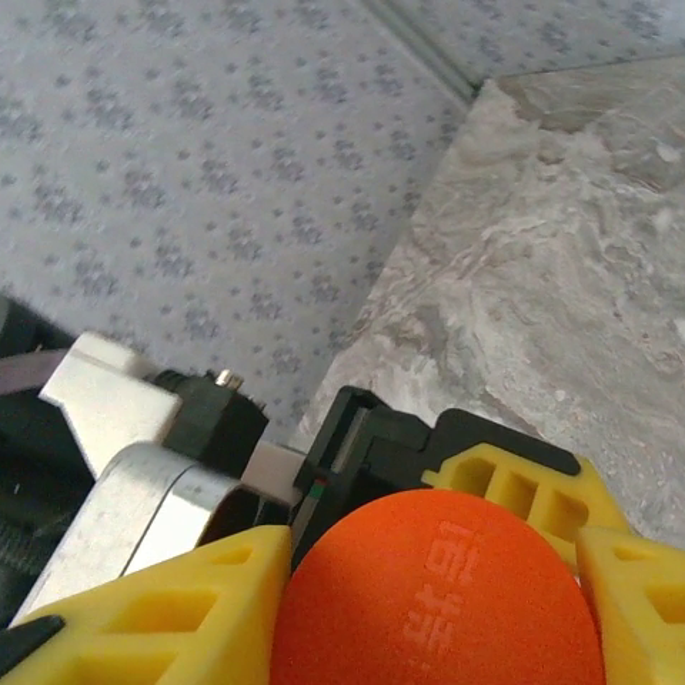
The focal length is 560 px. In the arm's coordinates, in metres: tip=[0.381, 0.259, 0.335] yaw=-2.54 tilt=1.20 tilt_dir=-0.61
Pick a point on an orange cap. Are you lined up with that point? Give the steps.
Orange cap: at (428, 588)
Where the gripper would land if it went straight down: (432, 554)
Gap right in the image: about 0.008 m
Gap up in the image: about -0.008 m
Image right, in the arm's axes = (cos(yaw), sin(yaw)) = (cos(-2.54), sin(-2.54)) = (-0.824, -0.566)
Image up, in the arm's axes = (-sin(yaw), cos(yaw)) = (0.566, -0.824)
Move = gap right * image right + gap up * image up = 0.008 * (-0.824, -0.566) + (-0.008) * (0.566, -0.824) = (-0.011, 0.002) m
Target = tip + move = (0.381, 0.259) + (-0.011, 0.002) = (0.370, 0.261) m
Distance to move = sqrt((-0.011)^2 + 0.002^2) = 0.011 m
Lined up (within 0.02 m)? 0.011 < 0.02, so yes
